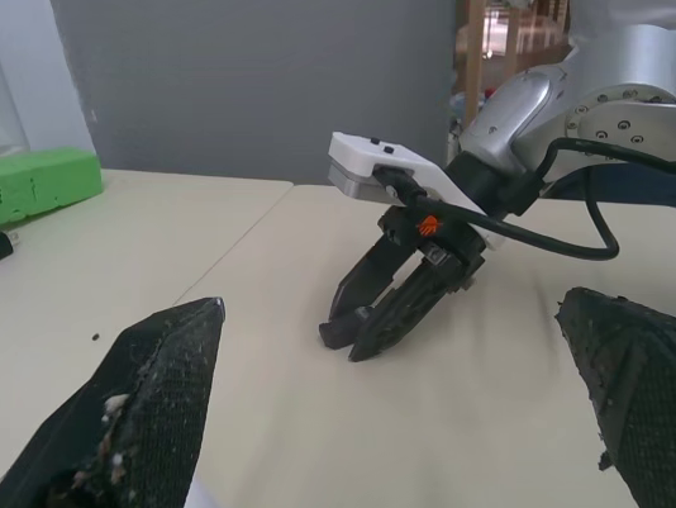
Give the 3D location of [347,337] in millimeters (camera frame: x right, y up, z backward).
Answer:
(6, -52, -307)

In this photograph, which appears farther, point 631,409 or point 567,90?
point 567,90

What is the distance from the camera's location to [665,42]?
0.24 meters

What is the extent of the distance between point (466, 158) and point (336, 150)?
0.08 m

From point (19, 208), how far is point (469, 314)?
460 mm

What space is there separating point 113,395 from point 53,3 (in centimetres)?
83.4

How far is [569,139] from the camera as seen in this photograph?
0.26 m

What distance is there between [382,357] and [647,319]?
9.04 inches

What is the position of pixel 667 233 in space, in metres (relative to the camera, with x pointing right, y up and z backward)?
(0.282, 0.017, -0.415)

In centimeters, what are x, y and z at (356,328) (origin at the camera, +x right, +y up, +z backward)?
(1.1, -4.6, -30.5)

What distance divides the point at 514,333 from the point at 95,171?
0.51m

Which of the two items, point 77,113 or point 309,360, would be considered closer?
point 309,360

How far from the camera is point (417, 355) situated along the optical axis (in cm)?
29.9

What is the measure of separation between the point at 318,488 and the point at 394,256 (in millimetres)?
144

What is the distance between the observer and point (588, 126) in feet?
0.82

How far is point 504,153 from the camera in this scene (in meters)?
0.27

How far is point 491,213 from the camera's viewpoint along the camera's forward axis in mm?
281

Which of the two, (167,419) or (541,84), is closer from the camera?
(167,419)

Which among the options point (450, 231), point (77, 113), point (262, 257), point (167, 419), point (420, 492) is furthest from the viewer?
point (77, 113)

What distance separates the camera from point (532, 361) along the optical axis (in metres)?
0.29

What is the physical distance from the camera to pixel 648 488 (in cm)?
7.1

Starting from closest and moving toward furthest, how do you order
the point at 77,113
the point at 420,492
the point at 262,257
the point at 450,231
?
the point at 420,492 → the point at 450,231 → the point at 262,257 → the point at 77,113

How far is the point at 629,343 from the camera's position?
0.08m
